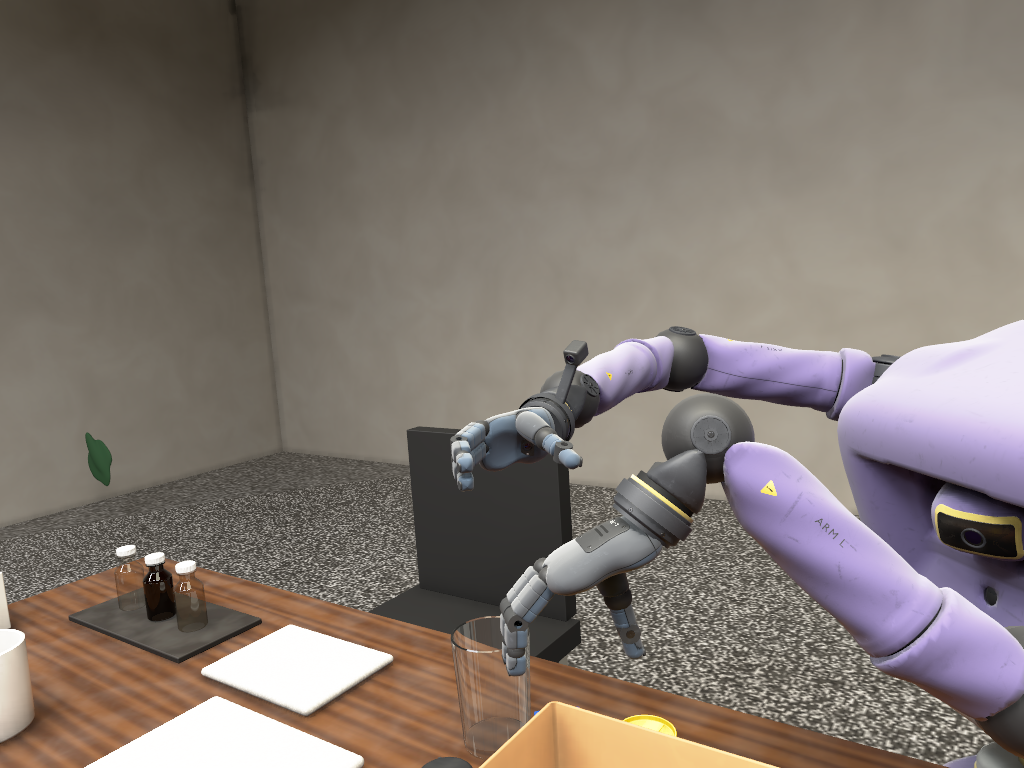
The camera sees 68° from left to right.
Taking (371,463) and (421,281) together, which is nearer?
(421,281)

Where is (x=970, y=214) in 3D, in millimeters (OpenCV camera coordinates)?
(1876, -693, 3131)

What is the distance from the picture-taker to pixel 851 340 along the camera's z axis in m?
3.456

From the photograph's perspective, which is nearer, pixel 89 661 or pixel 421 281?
pixel 89 661

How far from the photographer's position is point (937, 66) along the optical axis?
3120mm

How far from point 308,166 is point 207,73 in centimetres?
94.3

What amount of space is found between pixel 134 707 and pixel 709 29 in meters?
3.693

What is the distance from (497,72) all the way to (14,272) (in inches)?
115.31

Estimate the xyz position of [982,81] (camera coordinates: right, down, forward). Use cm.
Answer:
(187.1, -120.3, 304.3)

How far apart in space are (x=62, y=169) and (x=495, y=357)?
9.070 feet

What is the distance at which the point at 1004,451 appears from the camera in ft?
2.385

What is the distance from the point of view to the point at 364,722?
755 millimetres

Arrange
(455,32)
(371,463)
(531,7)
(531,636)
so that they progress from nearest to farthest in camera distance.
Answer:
(531,636), (531,7), (455,32), (371,463)

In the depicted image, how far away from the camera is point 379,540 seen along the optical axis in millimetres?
3636

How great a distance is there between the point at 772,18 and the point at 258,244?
378.6 cm

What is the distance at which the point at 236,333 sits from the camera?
17.993 ft

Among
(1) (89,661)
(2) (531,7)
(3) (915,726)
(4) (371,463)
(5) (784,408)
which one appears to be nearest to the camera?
(1) (89,661)

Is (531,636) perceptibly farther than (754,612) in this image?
No

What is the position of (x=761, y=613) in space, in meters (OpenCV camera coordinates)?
(0.854, 0.786, 2.619)

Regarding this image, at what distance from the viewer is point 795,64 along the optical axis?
3.419 metres

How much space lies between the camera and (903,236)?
3.279 m

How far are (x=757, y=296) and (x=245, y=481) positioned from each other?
3358 millimetres

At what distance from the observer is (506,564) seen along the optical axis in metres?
1.640
